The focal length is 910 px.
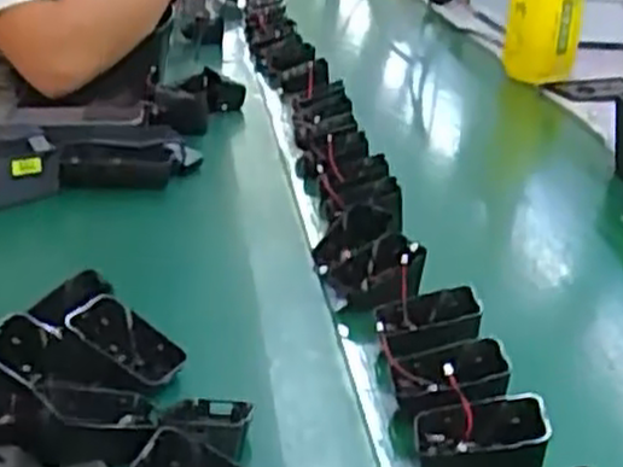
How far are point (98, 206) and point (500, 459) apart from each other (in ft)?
1.616

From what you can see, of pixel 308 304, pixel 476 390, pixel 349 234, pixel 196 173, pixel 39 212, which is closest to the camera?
pixel 476 390

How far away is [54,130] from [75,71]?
0.265 metres

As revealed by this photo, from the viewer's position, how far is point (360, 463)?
49.0cm

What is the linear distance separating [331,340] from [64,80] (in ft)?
2.104

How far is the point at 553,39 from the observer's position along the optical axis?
1303 millimetres

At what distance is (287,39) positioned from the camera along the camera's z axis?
1394 mm

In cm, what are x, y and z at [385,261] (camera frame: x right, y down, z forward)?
(5.5, 2.1, 67.5)

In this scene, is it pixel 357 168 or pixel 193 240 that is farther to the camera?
pixel 357 168

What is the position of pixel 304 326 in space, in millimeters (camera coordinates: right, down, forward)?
(-5, 64, 624)

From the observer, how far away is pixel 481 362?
54.3 cm

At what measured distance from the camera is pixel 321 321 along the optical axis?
25.00 inches

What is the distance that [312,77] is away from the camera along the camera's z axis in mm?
1202

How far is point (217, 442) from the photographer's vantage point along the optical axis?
44.8cm

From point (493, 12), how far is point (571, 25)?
720 mm

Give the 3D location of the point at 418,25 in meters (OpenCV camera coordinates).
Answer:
(0.241, -0.468, 2.072)

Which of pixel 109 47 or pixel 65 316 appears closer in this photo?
pixel 65 316

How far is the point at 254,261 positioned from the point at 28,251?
0.662ft

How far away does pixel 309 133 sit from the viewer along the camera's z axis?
98.7 cm

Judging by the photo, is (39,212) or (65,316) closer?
(65,316)

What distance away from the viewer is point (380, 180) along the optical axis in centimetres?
82.0

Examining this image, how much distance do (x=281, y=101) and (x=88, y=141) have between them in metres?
0.368

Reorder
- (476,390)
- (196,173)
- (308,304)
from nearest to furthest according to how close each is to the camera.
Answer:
(476,390) < (308,304) < (196,173)
